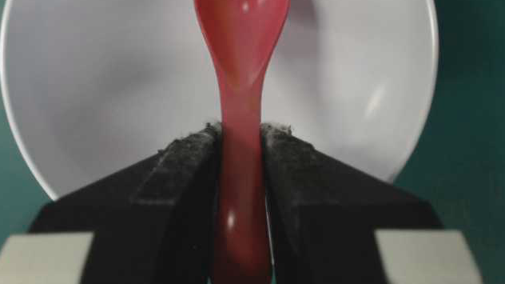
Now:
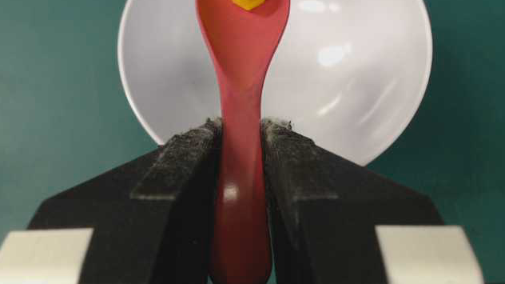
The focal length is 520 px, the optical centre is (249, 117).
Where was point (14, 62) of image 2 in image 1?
out of view
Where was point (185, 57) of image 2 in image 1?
[112, 47]
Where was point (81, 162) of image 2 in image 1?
[9, 177]
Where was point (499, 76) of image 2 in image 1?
out of view
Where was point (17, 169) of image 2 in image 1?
out of view
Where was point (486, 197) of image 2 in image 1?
[502, 201]
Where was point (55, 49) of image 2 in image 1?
out of view
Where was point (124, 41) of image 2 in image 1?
[9, 65]
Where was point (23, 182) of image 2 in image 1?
out of view
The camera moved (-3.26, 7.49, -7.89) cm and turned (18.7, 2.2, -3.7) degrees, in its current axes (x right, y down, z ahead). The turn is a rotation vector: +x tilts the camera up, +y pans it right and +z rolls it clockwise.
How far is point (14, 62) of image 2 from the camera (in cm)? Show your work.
Same point in image 1: out of view, so can't triangulate
Estimated depth ≈ 33.5 cm
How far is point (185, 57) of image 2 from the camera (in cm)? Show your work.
Same point in image 1: (112, 47)
Lens distortion: small
Without the rotation = (112, 47) rotated by (-18.7, -2.2, 3.7) degrees = (89, 209)
Parallax in y = 209 - 57 = 152 px
Pixels from centre = 209 - 117 = 92 px
Depth = (focal length × move down - pixels from centre × move ahead) / parallax = (520 × 7.49 - 92 × (-7.89)) / 152 = (3894.8 - (-725.88)) / 152 = 4620.68 / 152 = 30.4 cm
